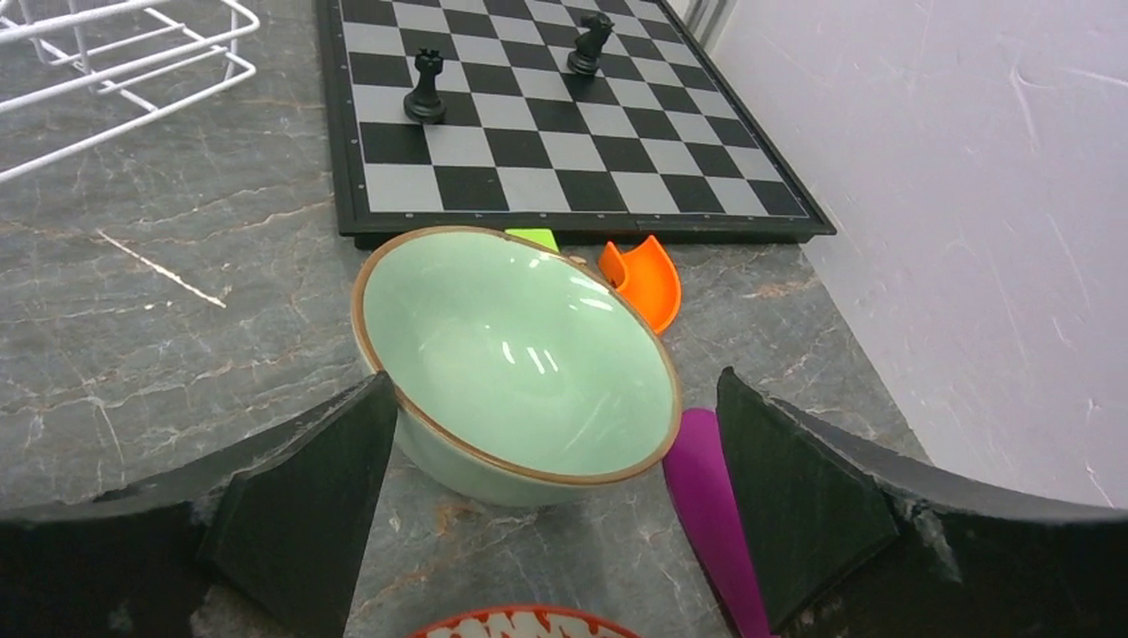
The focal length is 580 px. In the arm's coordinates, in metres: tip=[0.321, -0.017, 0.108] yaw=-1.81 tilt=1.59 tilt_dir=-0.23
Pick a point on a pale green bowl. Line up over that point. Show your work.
Pale green bowl: pixel (519, 352)
Going straight down, the gripper lands at: (486, 524)
Gap right in the picture ≈ 0.000 m
Gap up in the picture ≈ 0.047 m
Picture right, in the arm's axes = (cos(yaw), sin(yaw)) = (cos(-1.81), sin(-1.81)) = (-0.237, -0.972)
Picture up, in the arm's axes = (-sin(yaw), cos(yaw)) = (0.972, -0.237)
Move = gap right · picture right + gap up · picture up = 0.000 · (-0.237, -0.972) + 0.047 · (0.972, -0.237) = (0.046, -0.011) m
New position = tip + move = (0.321, -0.017) + (0.046, -0.011) = (0.367, -0.028) m
Length of the move = √(0.046² + (-0.011)²) = 0.047 m
Lined up already (within 0.02 m)? 0.047 ≥ 0.02, so no
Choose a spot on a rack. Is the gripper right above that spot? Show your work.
Rack: pixel (135, 45)
Going straight down, the gripper lands at: (486, 524)
Gap right in the picture ≈ -0.231 m
Gap up in the picture ≈ 0.255 m
Picture right, in the arm's axes = (cos(yaw), sin(yaw)) = (cos(-1.81), sin(-1.81)) = (-0.237, -0.972)
Picture up, in the arm's axes = (-sin(yaw), cos(yaw)) = (0.972, -0.237)
Move = gap right · picture right + gap up · picture up = -0.231 · (-0.237, -0.972) + 0.255 · (0.972, -0.237) = (0.303, 0.164) m
New position = tip + move = (0.321, -0.017) + (0.303, 0.164) = (0.624, 0.147) m
Length of the move = √(0.303² + 0.164²) = 0.345 m
Lined up (within 0.02 m)? 0.345 ≥ 0.02, so no
